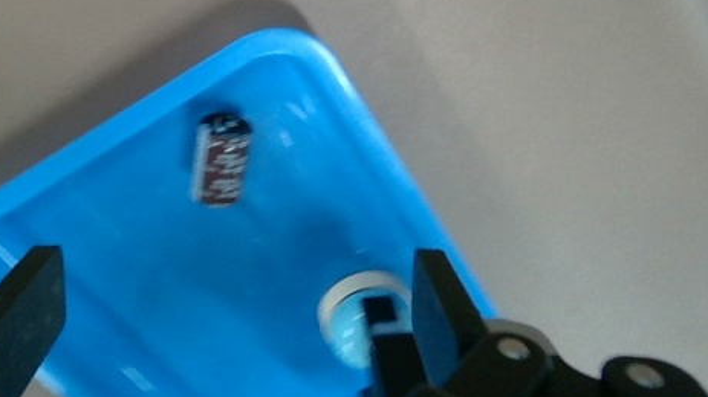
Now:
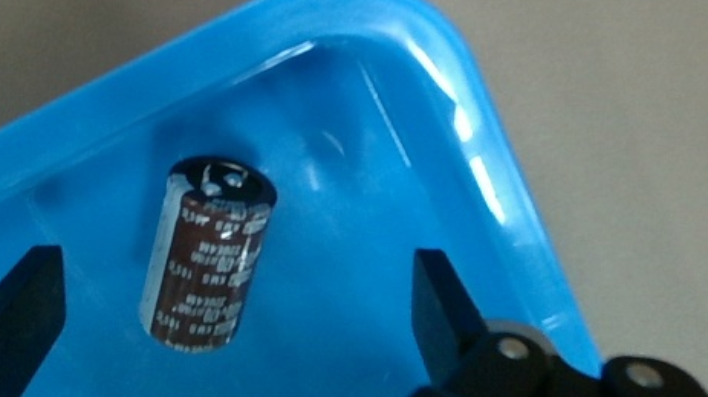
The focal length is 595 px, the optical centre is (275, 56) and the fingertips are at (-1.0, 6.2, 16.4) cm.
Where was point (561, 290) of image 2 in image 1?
[415, 187]
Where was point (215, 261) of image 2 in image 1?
[226, 162]
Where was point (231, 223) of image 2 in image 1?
[232, 144]
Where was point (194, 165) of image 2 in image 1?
[211, 118]
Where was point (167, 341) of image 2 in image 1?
[205, 203]
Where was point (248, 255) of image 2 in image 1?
[242, 158]
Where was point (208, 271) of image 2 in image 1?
[223, 167]
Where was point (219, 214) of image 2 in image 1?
[226, 140]
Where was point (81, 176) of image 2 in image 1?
[153, 131]
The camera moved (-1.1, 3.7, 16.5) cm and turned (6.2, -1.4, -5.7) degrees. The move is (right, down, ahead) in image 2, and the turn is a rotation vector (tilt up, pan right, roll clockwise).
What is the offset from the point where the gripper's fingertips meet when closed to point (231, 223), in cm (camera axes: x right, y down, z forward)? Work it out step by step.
In image 1: (232, 144)
Lens distortion: small, but the shift is too small to rely on once the turn is undone
Estimated depth ≈ 15.0 cm
Right of the camera = (x − centre x) × depth ÷ focal length = (231 − 275) × 15.0 ÷ 595 = -1.1 cm
Down from the camera = (y − centre y) × depth ÷ focal length = (223 − 56) × 15.0 ÷ 595 = 4.2 cm
From the fingertips = (right, down, depth) − fingertips = (-1.1, 4.2, 15.0) − (-1.0, 6.2, 16.4) = (-0.1, -2.0, -1.4) cm
Is that point where the fingertips would close? no
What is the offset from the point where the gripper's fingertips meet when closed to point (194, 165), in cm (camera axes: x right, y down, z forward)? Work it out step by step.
In image 1: (211, 118)
Lens distortion: small, but the shift is too small to rely on once the turn is undone
Estimated depth ≈ 16.4 cm
Right of the camera = (x − centre x) × depth ÷ focal length = (194 − 275) × 16.4 ÷ 595 = -2.2 cm
Down from the camera = (y − centre y) × depth ÷ focal length = (165 − 56) × 16.4 ÷ 595 = 3.0 cm
From the fingertips = (right, down, depth) − fingertips = (-2.2, 3.0, 16.4) − (-1.0, 6.2, 16.4) = (-1.2, -3.2, 0.0) cm
Is that point where the fingertips would close? no
